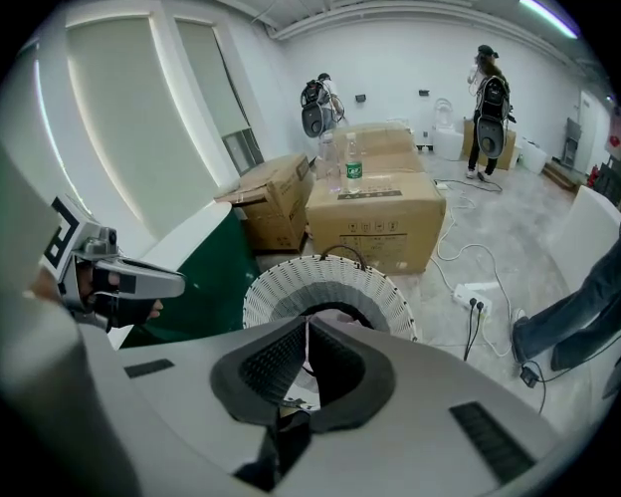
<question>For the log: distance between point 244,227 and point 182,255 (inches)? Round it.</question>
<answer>20 in</answer>
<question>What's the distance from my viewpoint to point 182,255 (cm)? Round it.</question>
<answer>43 cm</answer>
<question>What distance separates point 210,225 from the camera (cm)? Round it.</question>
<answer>57 cm</answer>
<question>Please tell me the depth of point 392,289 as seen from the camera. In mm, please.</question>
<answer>329 mm</answer>
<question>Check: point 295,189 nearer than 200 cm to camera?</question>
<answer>yes</answer>
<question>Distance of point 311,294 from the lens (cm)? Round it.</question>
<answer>57 cm</answer>
